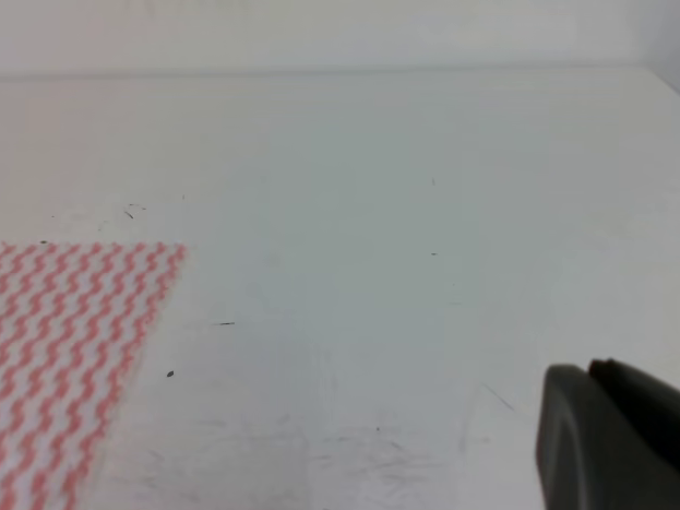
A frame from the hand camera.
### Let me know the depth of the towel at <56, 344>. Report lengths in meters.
0.344 m.

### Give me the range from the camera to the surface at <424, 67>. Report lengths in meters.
0.718 m.

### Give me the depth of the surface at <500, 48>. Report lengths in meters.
0.705 m.

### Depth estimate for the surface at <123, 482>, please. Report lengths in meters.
0.269 m.

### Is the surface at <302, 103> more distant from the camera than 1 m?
Nope.

